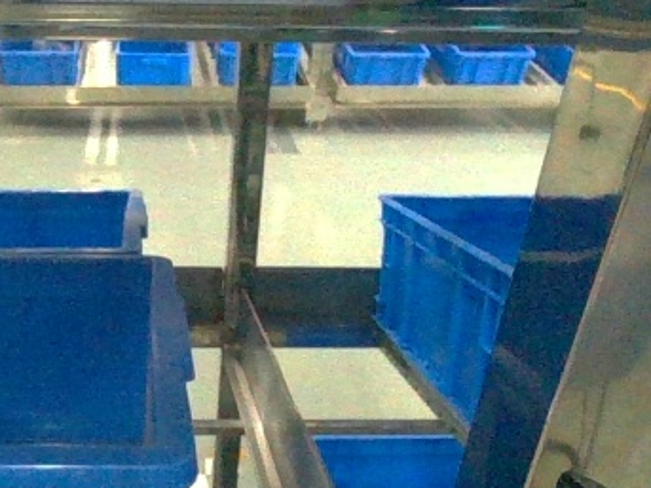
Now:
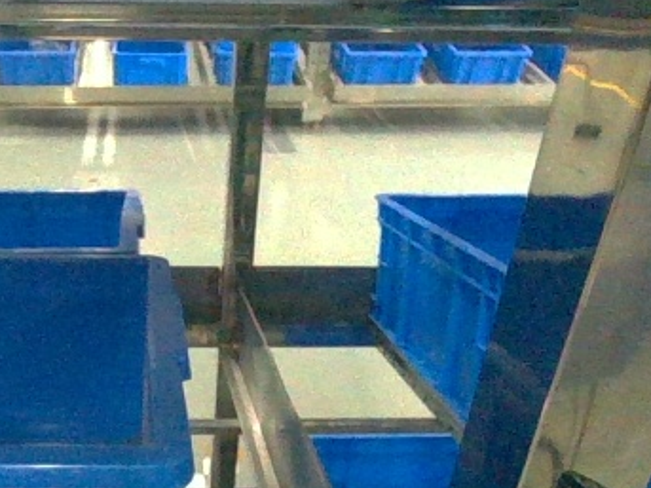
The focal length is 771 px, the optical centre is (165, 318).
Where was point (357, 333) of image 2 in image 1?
[360, 334]
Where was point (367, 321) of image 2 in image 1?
[370, 323]
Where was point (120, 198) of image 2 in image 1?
[123, 198]
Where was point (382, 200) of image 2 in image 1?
[385, 201]
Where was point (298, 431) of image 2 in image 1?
[301, 433]
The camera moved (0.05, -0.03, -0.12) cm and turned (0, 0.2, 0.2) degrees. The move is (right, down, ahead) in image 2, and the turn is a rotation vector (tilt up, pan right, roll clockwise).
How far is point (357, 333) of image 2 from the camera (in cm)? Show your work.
Same point in image 1: (360, 334)
Lens distortion: small
Corrected for the turn = (360, 334) rotated by (0, -0.2, -0.2) degrees = (357, 333)
Parallax in x = 357 - 357 = 0 px, too small to triangulate
Depth by eye ~ 100.2 cm
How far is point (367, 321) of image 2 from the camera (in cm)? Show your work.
Same point in image 1: (370, 323)
Lens distortion: small
Corrected for the turn = (370, 323) rotated by (0, -0.2, -0.2) degrees = (367, 322)
Parallax in y = 322 - 321 = 1 px, too small to triangulate
Depth by eye ~ 100.5 cm
